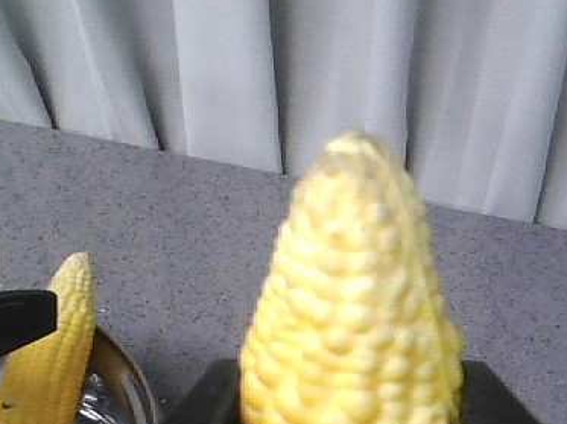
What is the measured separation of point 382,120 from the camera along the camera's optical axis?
0.645 meters

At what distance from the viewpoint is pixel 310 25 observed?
2.061 ft

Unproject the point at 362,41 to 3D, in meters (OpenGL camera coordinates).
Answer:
(0.065, 0.142, -0.623)

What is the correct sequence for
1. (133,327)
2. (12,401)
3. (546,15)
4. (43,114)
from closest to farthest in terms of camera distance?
1. (12,401)
2. (546,15)
3. (133,327)
4. (43,114)

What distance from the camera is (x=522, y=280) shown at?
0.640 meters

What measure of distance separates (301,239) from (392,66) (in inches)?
20.35

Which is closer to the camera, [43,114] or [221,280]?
[221,280]

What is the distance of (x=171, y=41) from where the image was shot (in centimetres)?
69.0

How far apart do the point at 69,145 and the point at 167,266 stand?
0.199 m

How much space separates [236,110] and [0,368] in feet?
1.008

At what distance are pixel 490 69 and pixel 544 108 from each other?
54 millimetres

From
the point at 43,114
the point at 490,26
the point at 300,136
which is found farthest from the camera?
the point at 43,114

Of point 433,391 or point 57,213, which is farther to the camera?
point 57,213

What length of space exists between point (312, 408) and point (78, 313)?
36.6cm

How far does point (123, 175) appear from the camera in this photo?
751mm

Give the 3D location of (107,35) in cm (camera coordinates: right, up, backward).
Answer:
(-15.2, 15.3, -67.6)

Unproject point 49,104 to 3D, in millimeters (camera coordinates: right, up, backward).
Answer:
(-237, 110, -797)

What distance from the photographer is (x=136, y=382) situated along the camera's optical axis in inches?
17.77

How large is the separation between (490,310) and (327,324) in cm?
55.1

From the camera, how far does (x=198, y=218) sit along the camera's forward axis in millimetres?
709

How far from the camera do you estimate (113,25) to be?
674 mm

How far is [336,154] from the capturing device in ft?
0.352

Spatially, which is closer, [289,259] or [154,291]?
[289,259]
